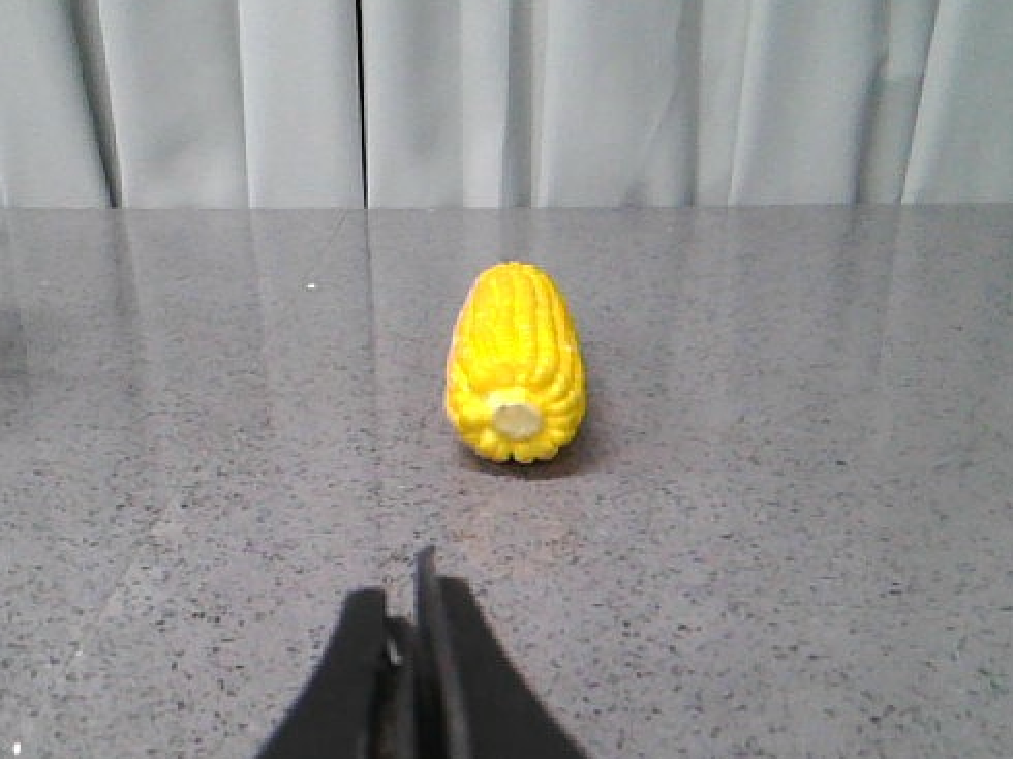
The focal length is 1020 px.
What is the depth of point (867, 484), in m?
0.354
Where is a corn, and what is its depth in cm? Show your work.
Location: (513, 402)
Edges: (447, 362), (581, 362)
Apparent span = 581 - 447 = 134 px
Actual span ≈ 4.9 cm
Depth = focal length × actual span / apparent span = 1020 × 4.9 / 134 = 37.3 cm
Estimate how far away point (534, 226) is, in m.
0.709
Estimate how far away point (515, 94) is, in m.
0.734
